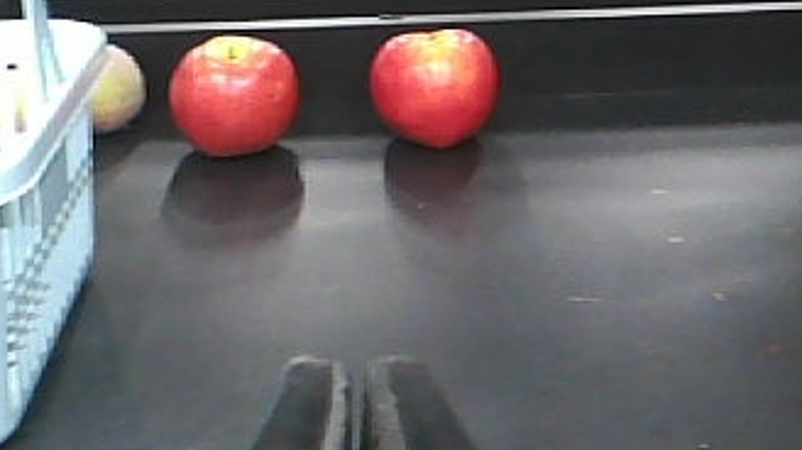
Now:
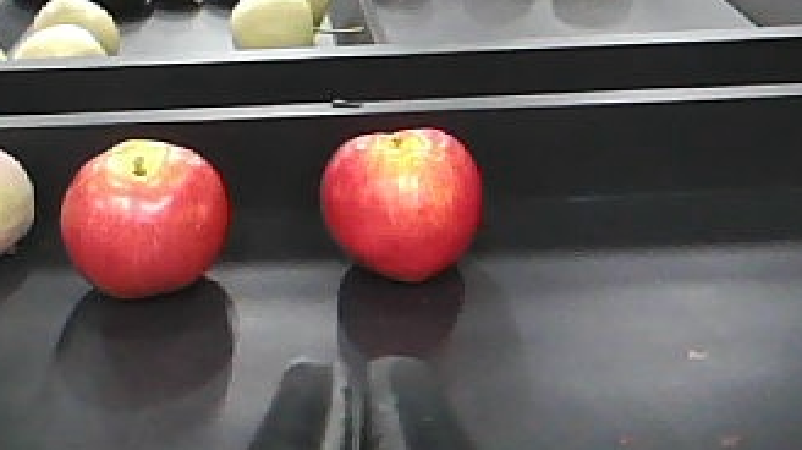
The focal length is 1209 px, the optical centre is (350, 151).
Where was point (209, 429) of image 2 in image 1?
[289, 233]
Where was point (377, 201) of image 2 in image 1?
[415, 81]
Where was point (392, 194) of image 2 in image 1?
[427, 75]
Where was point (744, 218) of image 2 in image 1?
[708, 108]
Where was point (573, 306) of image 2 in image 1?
[566, 163]
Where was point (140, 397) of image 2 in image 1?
[236, 215]
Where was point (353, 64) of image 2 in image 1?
out of view
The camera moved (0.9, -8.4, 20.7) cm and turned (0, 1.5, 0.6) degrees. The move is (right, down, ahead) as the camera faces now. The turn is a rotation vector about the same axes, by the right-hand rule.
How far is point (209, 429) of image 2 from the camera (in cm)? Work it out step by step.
Same point in image 1: (289, 233)
Lens distortion: small
Corrected for the turn = (289, 233) rotated by (0, -1.5, -0.6) degrees = (258, 234)
Shift in y = 234 − 429 = -195 px
Pixels from centre = 234 − 151 = 83 px
Depth = (focal length × move down − pixels from centre × move ahead) / shift = (1209 × (-8.4) − 83 × 20.7) / (-195) = (-10155.6 − 1718.1) / (-195) = -11873.7 / (-195) = 60.9 cm
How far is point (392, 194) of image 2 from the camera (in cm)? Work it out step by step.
Same point in image 1: (427, 75)
Lens distortion: small
Corrected for the turn = (427, 75) rotated by (0, -1.5, -0.6) degrees = (394, 74)
Shift in y = 74 − 194 = -120 px
Pixels from centre = 74 − 151 = -77 px
Depth = (focal length × move down − pixels from centre × move ahead) / shift = (1209 × (-8.4) − (-77) × 20.7) / (-120) = (-10155.6 − (-1593.9)) / (-120) = -8561.7 / (-120) = 71.3 cm
